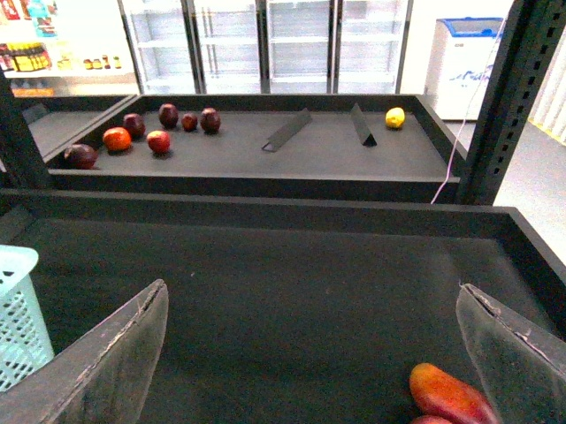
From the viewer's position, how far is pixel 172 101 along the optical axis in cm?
152.2

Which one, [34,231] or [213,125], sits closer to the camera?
[34,231]

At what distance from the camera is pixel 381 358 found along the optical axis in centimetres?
52.5

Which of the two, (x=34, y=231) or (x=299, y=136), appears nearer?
(x=34, y=231)

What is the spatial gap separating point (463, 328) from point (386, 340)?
1.615ft

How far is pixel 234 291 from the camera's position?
2.114ft

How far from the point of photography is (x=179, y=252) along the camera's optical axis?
2.429 feet

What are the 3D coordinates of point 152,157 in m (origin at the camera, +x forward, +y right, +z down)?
(1.126, -0.419, -0.189)

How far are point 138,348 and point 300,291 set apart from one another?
0.577m

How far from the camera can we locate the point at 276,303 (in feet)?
2.038

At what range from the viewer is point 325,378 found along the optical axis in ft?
1.654

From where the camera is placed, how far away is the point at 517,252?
0.678 m

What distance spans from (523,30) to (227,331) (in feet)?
2.288

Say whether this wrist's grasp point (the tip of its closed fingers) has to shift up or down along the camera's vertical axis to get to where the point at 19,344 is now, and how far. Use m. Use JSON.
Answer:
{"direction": "down", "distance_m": 0.136}

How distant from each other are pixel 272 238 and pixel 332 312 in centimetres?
23.1

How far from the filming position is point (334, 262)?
0.701 meters

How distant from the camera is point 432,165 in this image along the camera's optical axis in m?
1.042

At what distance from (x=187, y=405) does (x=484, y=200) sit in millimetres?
686

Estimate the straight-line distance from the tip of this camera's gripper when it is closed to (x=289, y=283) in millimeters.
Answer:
567

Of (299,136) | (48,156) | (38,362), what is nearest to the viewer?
(38,362)

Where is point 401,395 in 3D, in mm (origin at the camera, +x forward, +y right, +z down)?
(470, 158, 241)

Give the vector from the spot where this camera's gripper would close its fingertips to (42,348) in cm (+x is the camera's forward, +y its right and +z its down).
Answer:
(36.4, -32.8, 15.4)

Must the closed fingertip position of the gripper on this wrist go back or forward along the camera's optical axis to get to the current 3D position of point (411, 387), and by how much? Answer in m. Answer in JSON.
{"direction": "forward", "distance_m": 0.370}

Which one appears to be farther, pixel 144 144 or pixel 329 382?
pixel 144 144

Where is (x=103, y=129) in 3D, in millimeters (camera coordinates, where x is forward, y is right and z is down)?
(1232, -635, -307)

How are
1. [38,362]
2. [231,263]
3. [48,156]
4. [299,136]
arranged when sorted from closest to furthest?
1. [38,362]
2. [231,263]
3. [48,156]
4. [299,136]

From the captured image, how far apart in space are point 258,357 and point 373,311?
0.210 meters
